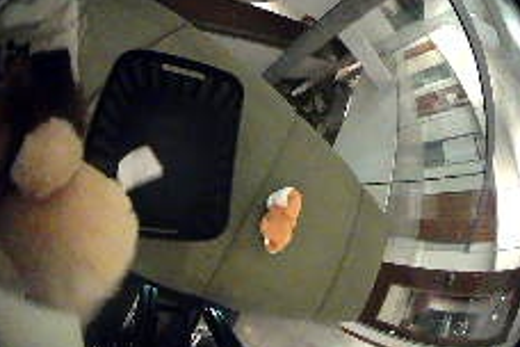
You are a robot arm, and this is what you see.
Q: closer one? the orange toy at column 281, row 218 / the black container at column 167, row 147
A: black container
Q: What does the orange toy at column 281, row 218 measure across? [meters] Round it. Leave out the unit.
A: 0.10
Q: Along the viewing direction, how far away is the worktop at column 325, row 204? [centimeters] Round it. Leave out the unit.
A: 69
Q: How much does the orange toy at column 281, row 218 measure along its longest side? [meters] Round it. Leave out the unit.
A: 0.22
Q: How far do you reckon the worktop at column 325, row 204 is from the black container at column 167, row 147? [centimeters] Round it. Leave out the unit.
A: 63
